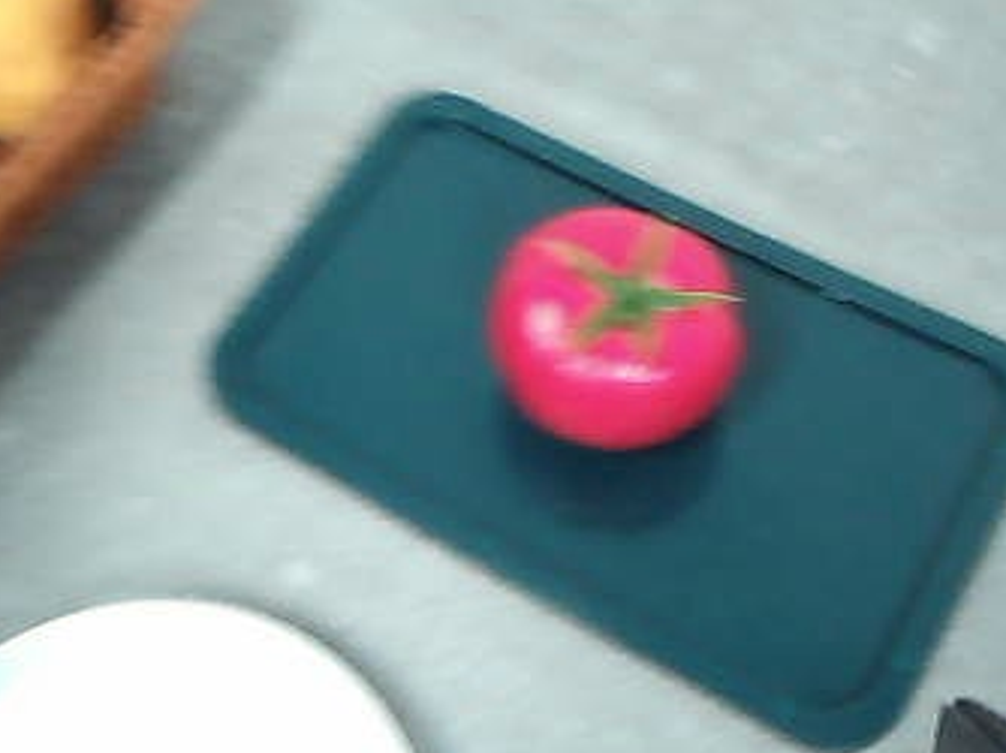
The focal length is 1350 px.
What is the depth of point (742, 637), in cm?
44.0
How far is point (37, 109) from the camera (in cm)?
49.8
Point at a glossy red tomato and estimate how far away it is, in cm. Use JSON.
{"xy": [612, 311], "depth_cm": 42.2}
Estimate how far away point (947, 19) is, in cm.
54.7
